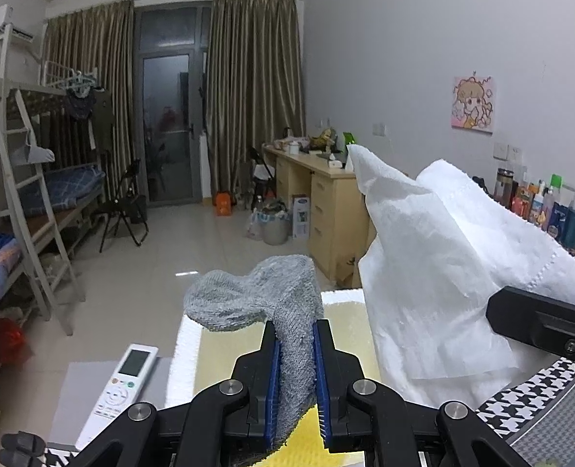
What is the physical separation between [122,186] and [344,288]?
2.382 meters

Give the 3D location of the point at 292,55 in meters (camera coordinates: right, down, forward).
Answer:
(0.046, -2.241, 3.292)

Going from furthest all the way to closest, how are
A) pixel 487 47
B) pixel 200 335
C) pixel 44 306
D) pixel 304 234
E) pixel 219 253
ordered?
pixel 304 234
pixel 219 253
pixel 44 306
pixel 487 47
pixel 200 335

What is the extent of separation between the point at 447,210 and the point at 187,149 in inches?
150.46

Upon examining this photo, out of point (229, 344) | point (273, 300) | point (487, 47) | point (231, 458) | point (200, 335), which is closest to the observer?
point (231, 458)

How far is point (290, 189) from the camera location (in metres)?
2.647

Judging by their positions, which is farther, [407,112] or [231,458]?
[407,112]

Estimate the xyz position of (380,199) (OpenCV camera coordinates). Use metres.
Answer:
(0.040, -0.015, 0.123)

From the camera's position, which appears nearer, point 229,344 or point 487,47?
point 229,344

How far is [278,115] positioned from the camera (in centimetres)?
353.6

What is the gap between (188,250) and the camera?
247.9 centimetres

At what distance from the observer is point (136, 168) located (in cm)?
239.5

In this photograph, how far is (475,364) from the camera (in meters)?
0.090

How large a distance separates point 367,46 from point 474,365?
2632mm

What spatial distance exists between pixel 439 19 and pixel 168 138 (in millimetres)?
3188

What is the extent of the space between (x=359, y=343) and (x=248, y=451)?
0.202 m

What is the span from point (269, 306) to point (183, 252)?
2481 mm

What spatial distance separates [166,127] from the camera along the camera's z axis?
3.357 metres

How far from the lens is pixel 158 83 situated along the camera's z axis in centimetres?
312.8

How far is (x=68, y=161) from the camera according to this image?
2883 millimetres

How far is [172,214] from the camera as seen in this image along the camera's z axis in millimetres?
3368

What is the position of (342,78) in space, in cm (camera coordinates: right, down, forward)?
(51.1, -149.7, 258.3)

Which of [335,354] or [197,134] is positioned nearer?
[335,354]
